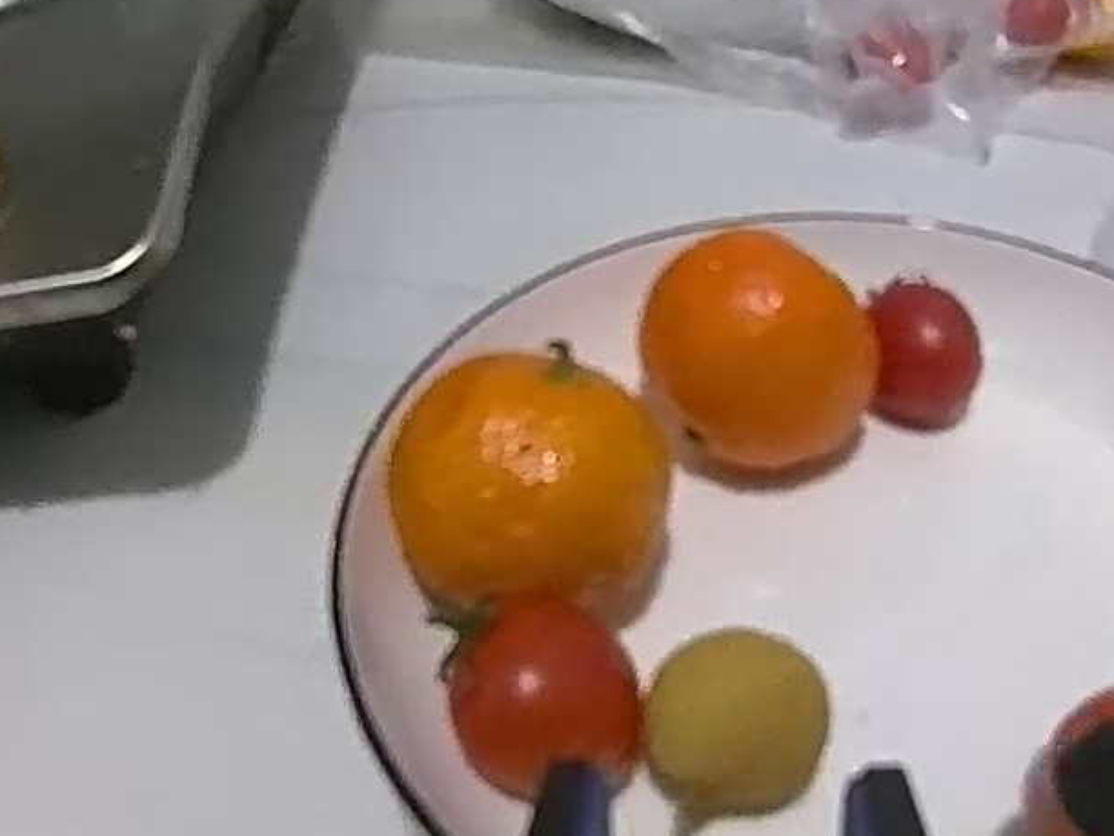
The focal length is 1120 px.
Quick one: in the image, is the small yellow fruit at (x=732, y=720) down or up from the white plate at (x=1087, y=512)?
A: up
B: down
B
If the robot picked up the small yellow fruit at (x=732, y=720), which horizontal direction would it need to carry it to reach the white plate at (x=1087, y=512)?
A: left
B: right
B
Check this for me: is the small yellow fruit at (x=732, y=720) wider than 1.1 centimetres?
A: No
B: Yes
B
